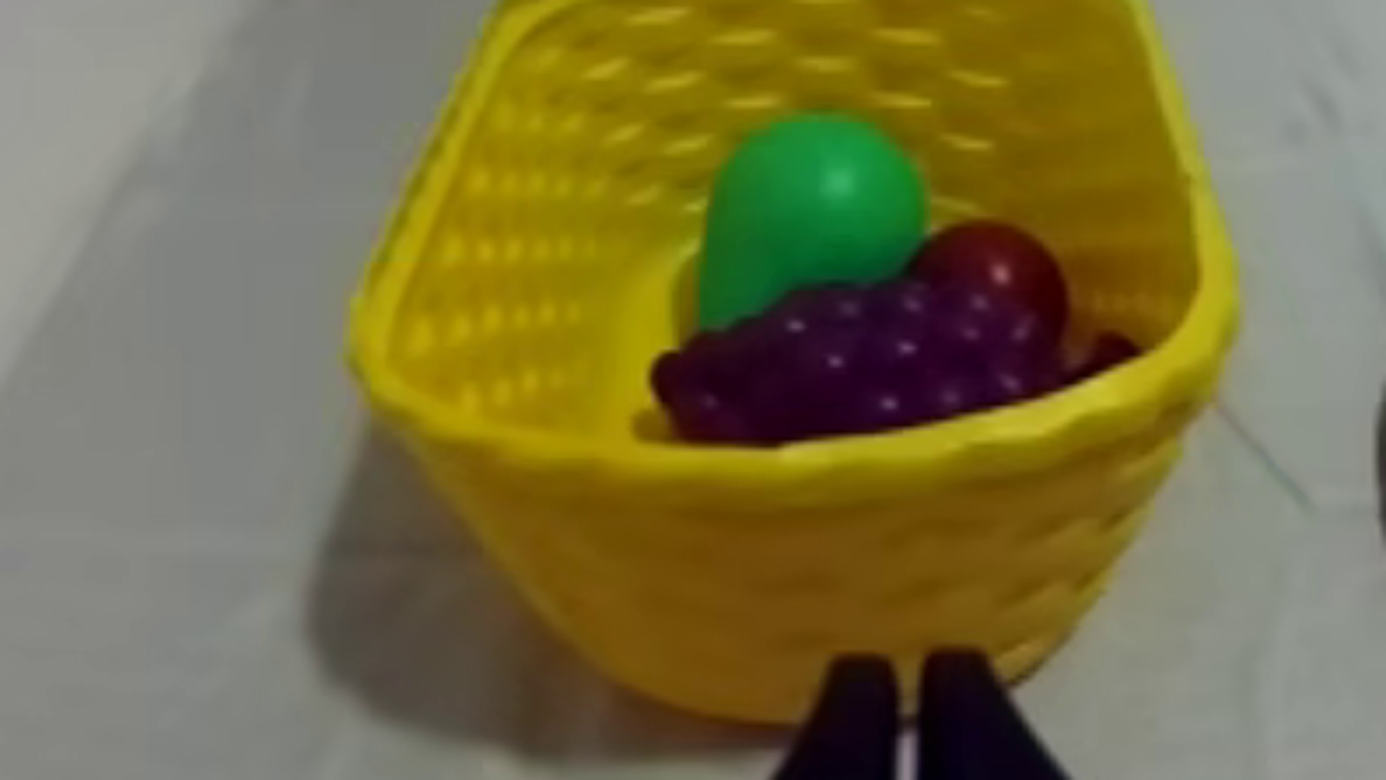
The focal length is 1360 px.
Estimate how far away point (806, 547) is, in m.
0.254
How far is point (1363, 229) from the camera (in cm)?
44.8
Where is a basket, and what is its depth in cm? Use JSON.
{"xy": [782, 550], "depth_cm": 25.5}
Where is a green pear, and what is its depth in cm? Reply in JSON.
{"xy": [813, 204], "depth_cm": 38.2}
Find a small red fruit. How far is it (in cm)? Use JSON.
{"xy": [995, 271], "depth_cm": 36.9}
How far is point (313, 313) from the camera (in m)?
0.460
